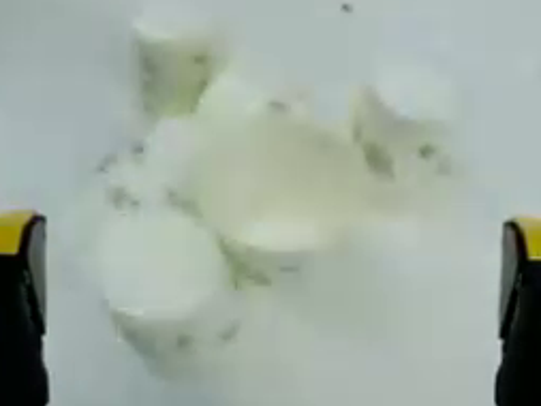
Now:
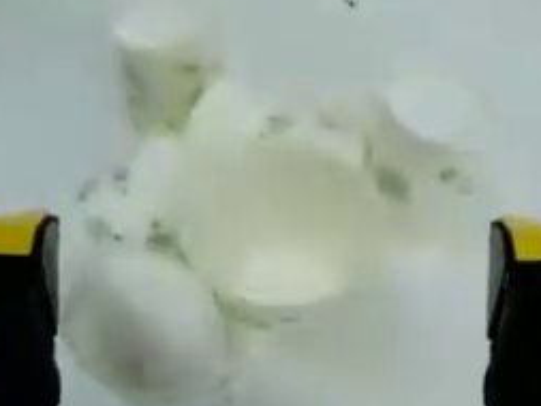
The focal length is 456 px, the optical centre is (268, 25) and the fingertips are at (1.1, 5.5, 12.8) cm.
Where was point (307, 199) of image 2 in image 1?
[302, 170]
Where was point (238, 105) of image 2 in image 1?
[242, 92]
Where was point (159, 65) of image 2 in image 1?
[174, 55]
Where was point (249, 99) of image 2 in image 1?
[251, 87]
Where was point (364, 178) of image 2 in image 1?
[354, 153]
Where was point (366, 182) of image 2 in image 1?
[356, 157]
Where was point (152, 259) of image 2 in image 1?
[167, 218]
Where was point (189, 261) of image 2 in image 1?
[201, 216]
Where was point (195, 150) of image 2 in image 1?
[204, 128]
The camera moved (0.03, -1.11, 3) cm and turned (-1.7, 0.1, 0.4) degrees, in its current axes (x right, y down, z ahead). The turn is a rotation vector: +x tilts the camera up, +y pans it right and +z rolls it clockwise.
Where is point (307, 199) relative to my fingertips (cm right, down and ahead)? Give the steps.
In image 1: (302, 170)
Lens distortion: too large to triangulate
Estimated depth ≈ 19.1 cm
Right of the camera ≈ 1.7 cm
Down from the camera ≈ 7.7 cm
Offset = (right, down, depth) − fingertips = (1.7, 7.7, 19.1) − (1.1, 5.5, 12.8) = (0.6, 2.2, 6.3) cm
If I closed now, would that point be between the fingertips? no
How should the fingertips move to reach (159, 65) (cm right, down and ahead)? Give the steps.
In image 1: (174, 55)
Lens distortion: small
Corrected for the turn = (174, 55) rotated by (1.7, -0.1, -0.4) degrees = (173, 42)
Shift in y = 42 − 65 = -23 px
Pixels from centre = 42 − 25 = 17 px
Depth = (focal length × move down − pixels from centre × move ahead) ÷ shift = (456 × (-1.11) − 17 × 3) ÷ (-23) = (-506.16 − 51) ÷ (-23) = -557.16 ÷ (-23) = 24.2 cm
Right of the camera ≈ -6.0 cm
Down from the camera ≈ 2.2 cm
Offset = (right, down, depth) − fingertips = (-6.0, 2.2, 24.2) − (1.1, 5.5, 12.8) = (-7.1, -3.3, 11.4) cm
If I closed now, would that point be between the fingertips? no
